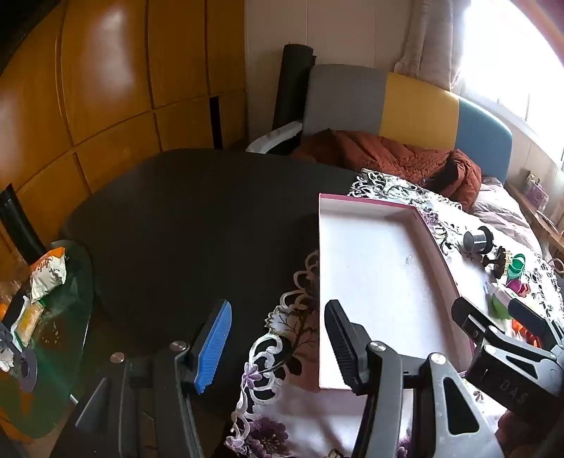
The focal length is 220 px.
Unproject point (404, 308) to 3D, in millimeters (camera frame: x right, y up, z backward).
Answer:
(157, -76, -226)

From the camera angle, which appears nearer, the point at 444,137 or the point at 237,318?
the point at 237,318

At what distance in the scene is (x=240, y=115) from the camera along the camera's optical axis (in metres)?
1.221

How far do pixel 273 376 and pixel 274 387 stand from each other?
0.012 m

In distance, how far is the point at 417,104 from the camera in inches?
26.07

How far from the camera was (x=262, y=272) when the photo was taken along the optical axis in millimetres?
276

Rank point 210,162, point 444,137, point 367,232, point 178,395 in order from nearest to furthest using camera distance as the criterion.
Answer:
point 178,395 → point 367,232 → point 210,162 → point 444,137

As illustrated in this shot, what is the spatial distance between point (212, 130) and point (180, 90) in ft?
1.078

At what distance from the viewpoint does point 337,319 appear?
0.094m

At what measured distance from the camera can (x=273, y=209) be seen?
37.7 centimetres

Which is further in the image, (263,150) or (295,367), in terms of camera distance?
(263,150)

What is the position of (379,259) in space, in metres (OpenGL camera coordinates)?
(0.145, -0.019, -0.285)

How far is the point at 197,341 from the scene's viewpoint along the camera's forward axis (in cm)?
7.8

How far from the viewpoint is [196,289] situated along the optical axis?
0.840ft

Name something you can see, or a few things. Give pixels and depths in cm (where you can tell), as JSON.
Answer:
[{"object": "dark table", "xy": [197, 218], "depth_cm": 36.2}, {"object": "glass side table", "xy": [53, 317]}]

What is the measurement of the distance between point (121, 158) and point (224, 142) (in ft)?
2.275

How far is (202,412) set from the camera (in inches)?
5.99

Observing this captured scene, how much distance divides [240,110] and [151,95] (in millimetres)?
698
